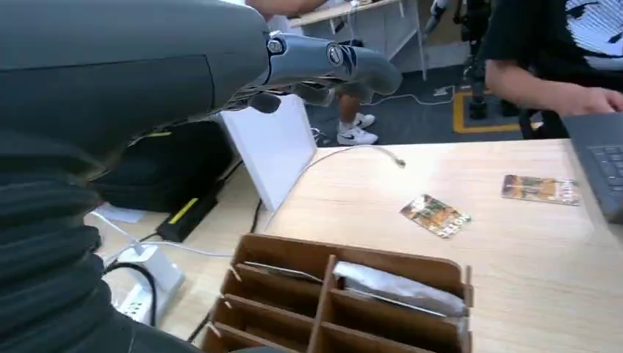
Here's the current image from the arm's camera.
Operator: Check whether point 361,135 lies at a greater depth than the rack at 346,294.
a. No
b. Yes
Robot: b
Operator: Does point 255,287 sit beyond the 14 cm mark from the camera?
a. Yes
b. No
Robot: a
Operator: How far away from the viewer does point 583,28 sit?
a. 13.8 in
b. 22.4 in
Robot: b
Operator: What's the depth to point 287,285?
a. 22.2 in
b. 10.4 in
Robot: b
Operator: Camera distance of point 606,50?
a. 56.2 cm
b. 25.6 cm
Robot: a
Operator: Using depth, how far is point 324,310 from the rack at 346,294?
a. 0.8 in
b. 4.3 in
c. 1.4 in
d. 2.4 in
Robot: a
